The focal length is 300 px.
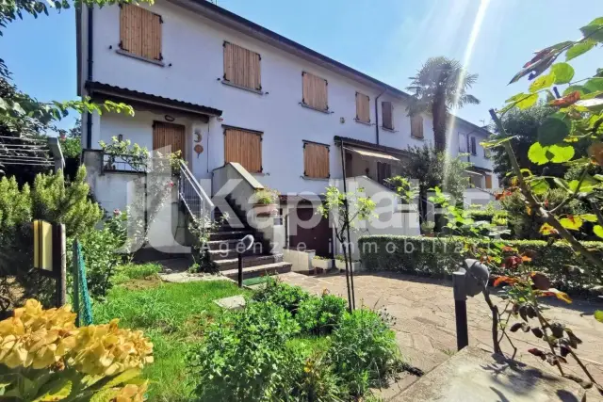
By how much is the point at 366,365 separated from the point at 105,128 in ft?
32.4

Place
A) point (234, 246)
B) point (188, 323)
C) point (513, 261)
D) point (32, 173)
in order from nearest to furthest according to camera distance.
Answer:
1. point (513, 261)
2. point (188, 323)
3. point (234, 246)
4. point (32, 173)

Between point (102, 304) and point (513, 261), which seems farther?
point (102, 304)

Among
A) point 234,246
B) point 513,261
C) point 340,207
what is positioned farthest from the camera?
point 234,246

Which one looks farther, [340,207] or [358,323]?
[340,207]

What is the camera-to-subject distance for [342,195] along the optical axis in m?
4.85

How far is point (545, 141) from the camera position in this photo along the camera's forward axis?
0.82 meters

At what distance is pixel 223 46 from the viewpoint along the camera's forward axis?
38.7 ft

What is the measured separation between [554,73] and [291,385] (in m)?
2.63

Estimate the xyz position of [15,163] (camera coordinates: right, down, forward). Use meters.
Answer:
(-8.08, -1.06, 8.52)

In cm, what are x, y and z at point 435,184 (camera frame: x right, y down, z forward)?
(721, -91, 1620)

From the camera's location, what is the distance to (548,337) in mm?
1900

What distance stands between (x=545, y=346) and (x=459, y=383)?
2.91 meters

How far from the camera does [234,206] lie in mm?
10391

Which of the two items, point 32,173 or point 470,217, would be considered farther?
point 32,173

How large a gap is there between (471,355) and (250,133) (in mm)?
11401

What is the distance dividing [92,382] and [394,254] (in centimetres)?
908

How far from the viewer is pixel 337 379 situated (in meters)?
2.71

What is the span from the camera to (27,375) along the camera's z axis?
41.4 inches

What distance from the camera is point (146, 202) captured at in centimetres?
854

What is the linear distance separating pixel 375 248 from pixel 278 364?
7.92 metres

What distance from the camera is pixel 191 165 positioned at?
1088 cm

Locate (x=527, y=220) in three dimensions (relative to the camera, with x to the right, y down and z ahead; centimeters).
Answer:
(686, 60, 917)
